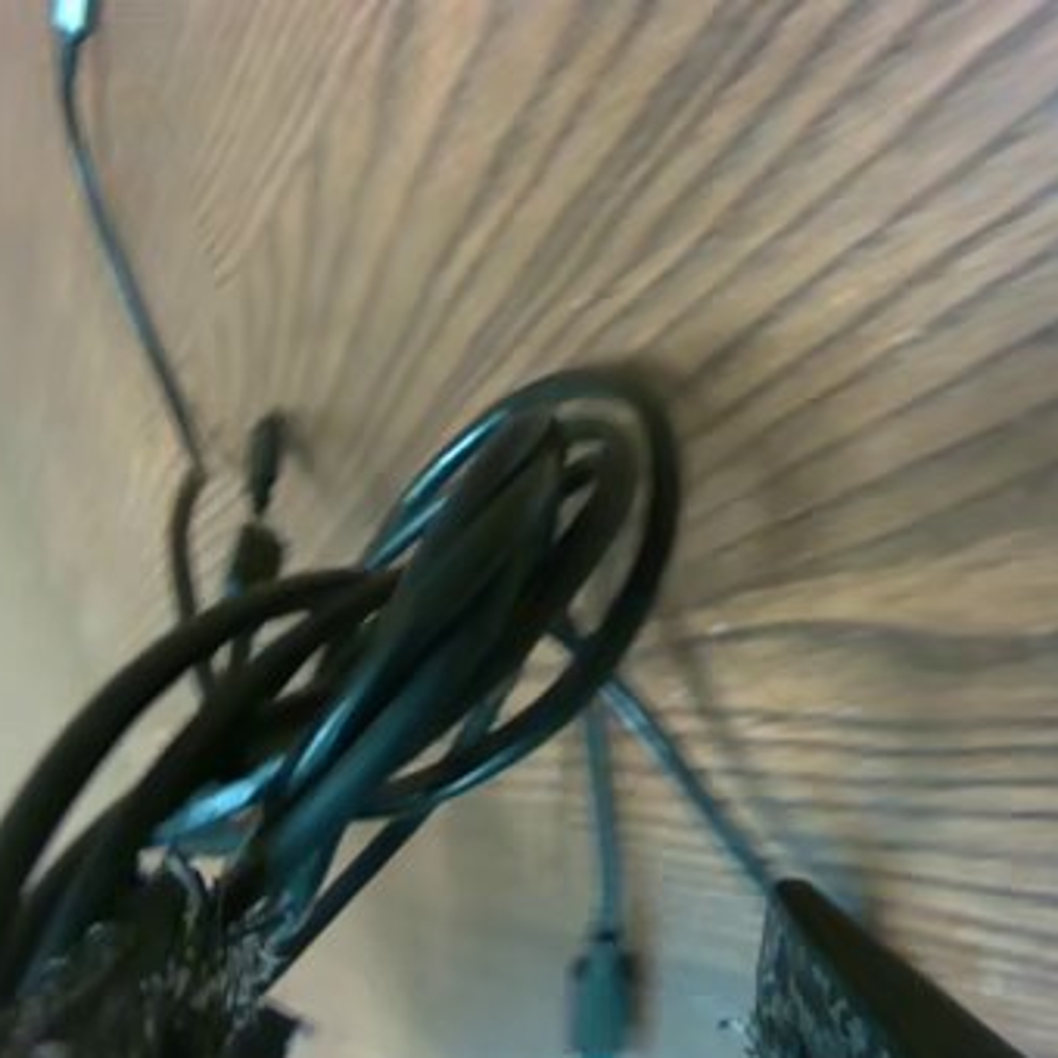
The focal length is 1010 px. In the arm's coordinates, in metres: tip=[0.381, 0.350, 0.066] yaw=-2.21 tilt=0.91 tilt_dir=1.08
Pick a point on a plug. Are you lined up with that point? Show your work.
Plug: pixel (608, 969)
Where the gripper would land if lowered vertically: (938, 648)
Offset right in the image ≈ -0.053 m
Offset up in the image ≈ -0.123 m
Image right, in the arm's axes = (cos(yaw), sin(yaw)) = (cos(-2.21), sin(-2.21)) = (-0.597, -0.803)
Image up, in the arm's axes = (-sin(yaw), cos(yaw)) = (0.803, -0.597)
Move = offset right × image right + offset up × image up = -0.053 × (-0.597, -0.803) + (-0.123) × (0.803, -0.597) = (-0.067, 0.116) m
Goal = tip + move = (0.381, 0.350) + (-0.067, 0.116) = (0.314, 0.466) m
Length of the move = √((-0.067)² + 0.116²) = 0.134 m
Lined up (within 0.02 m)? 0.134 ≥ 0.02, so no
